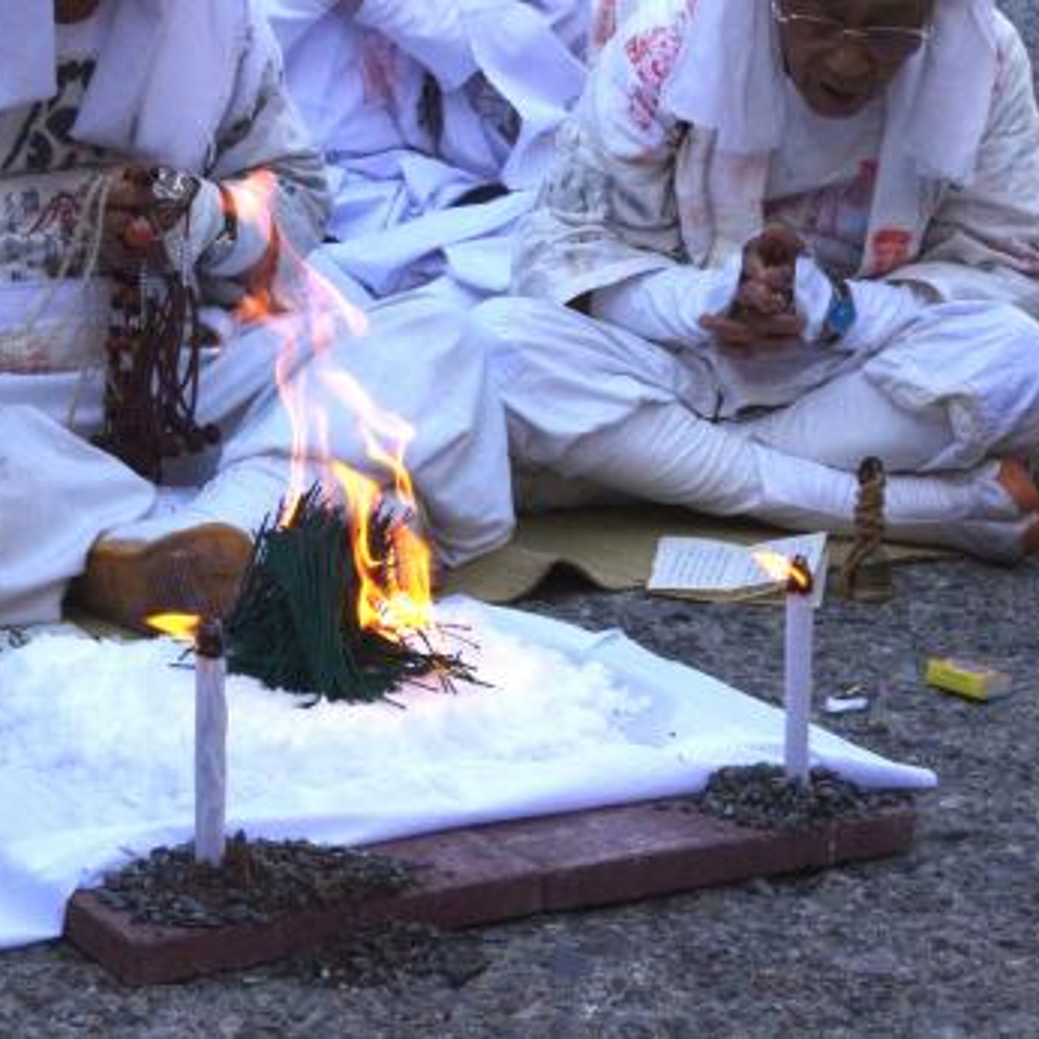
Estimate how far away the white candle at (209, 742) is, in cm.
460.8
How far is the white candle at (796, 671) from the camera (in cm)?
516.6
